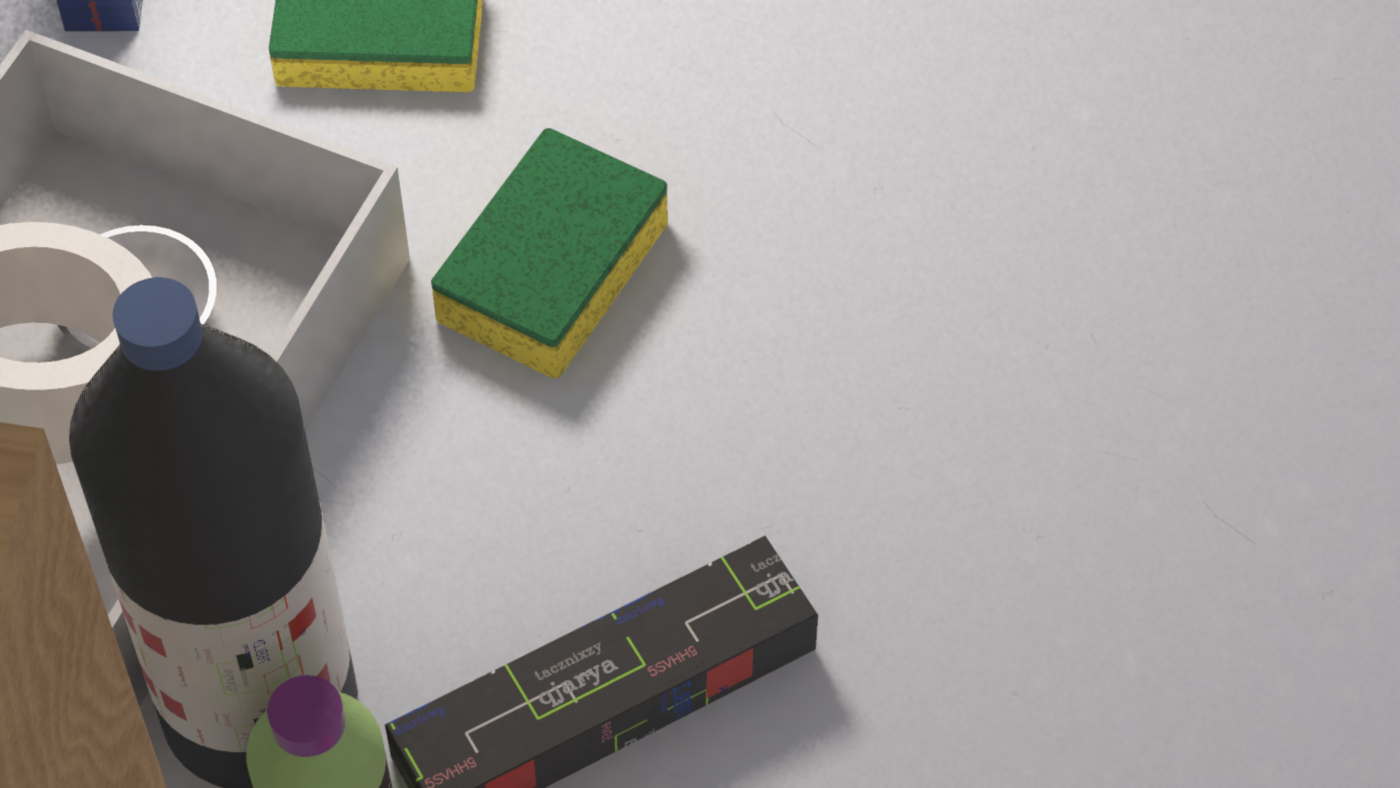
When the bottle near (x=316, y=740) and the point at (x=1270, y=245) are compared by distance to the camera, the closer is the bottle near (x=316, y=740).
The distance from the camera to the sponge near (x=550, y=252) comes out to 1.44 metres.
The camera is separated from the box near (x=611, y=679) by 1.32 metres.
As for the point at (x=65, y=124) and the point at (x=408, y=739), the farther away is the point at (x=65, y=124).
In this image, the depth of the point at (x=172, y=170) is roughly 1.50 metres.
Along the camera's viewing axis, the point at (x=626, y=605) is 1.34 metres out.
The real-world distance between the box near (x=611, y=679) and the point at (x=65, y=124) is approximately 0.42 metres.
